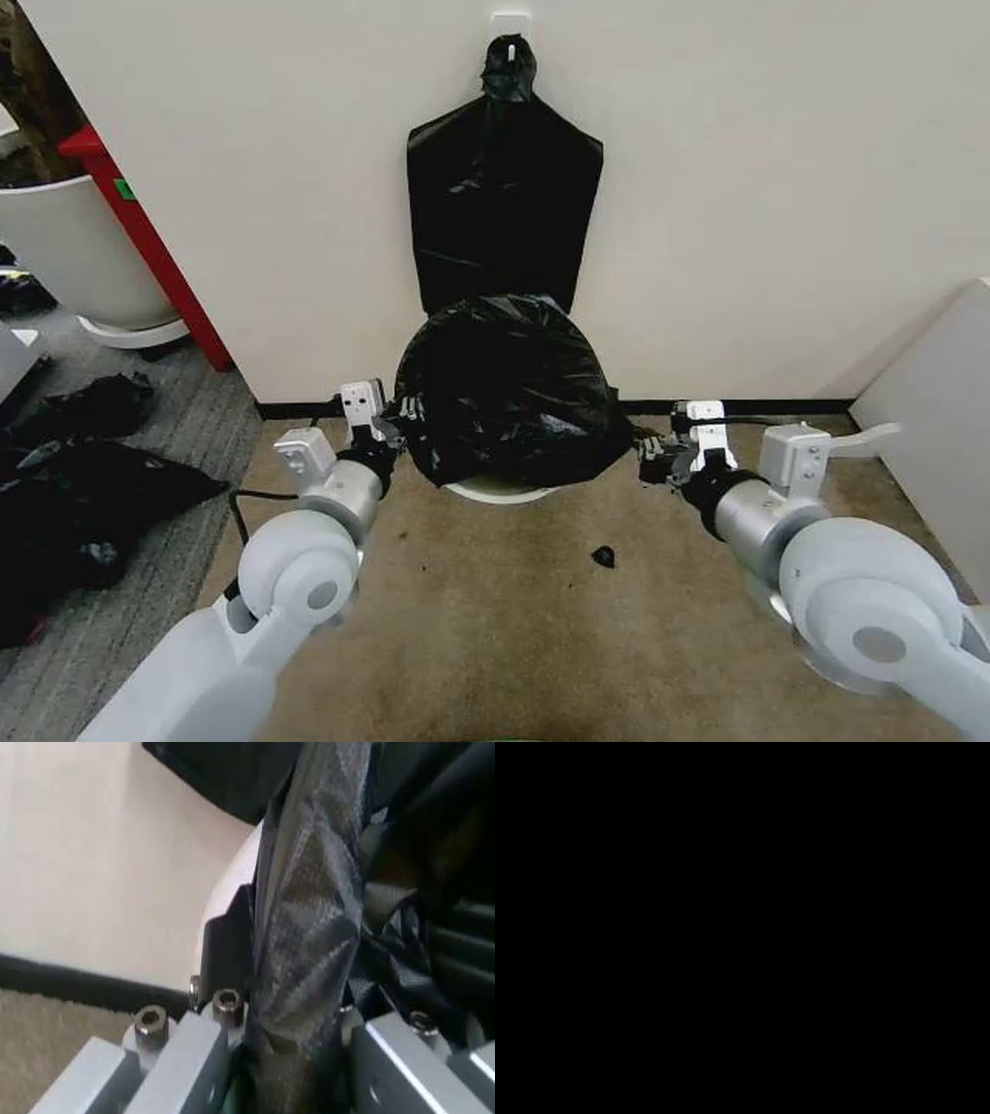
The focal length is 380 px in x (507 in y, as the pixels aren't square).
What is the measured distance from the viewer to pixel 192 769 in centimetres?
30.2

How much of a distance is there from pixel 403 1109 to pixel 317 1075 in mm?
17

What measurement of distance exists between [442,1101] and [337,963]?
2.7cm

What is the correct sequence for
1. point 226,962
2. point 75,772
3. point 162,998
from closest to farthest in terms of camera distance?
1. point 226,962
2. point 75,772
3. point 162,998

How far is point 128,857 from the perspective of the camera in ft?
1.437

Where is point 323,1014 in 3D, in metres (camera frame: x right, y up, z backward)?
(0.016, -0.014, -0.084)

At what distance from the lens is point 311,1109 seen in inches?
3.38

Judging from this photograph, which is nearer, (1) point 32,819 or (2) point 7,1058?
(1) point 32,819

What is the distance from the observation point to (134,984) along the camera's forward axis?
56.6 centimetres

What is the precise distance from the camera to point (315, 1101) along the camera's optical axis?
0.282ft

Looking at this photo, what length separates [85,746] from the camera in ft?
1.159

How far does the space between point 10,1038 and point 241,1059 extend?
506 mm

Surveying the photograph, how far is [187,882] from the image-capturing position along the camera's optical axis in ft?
1.571

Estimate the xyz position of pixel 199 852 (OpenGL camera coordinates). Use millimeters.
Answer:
(-58, 69, -456)

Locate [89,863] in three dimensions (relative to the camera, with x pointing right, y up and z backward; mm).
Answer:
(-185, 57, -431)

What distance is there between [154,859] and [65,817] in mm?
104

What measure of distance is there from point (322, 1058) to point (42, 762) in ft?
1.224

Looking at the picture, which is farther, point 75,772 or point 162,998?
point 162,998

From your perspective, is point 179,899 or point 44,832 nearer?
point 44,832

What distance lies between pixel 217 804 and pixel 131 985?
0.328 meters

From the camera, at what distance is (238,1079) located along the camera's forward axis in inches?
3.72

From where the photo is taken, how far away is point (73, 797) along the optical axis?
0.381 meters

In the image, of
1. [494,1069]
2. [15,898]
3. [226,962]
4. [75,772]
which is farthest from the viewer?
[15,898]
